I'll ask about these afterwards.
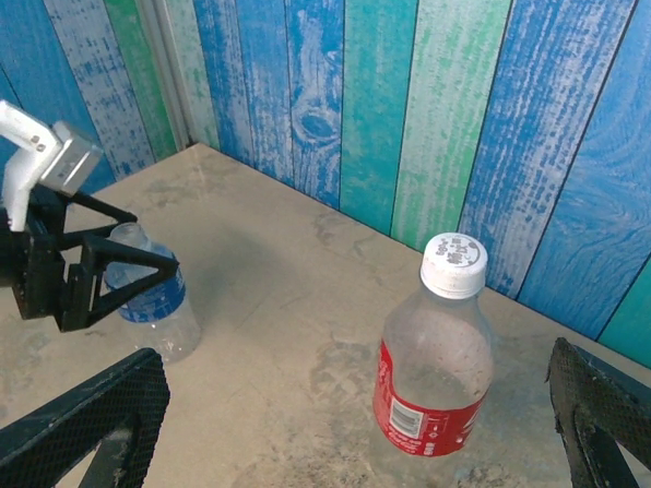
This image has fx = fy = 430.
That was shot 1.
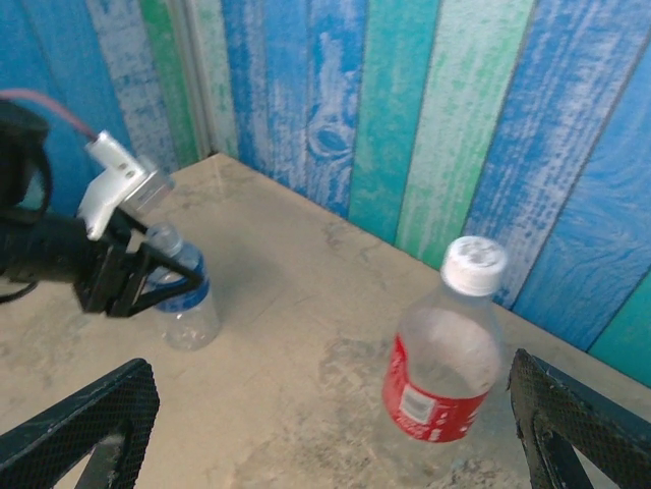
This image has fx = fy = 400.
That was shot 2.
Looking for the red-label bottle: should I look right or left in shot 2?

right

